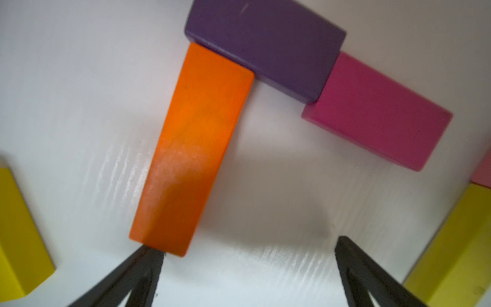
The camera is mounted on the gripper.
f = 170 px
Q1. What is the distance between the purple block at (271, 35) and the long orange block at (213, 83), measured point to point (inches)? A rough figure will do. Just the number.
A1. 1

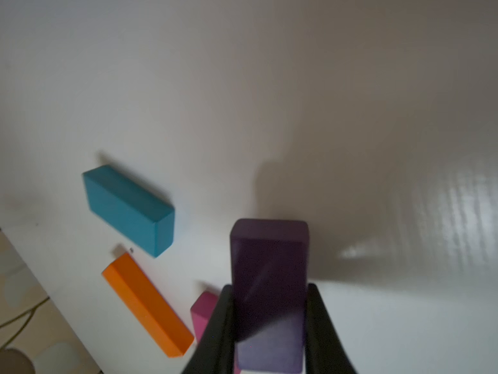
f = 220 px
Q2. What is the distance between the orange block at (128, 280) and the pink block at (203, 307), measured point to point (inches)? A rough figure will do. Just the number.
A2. 3

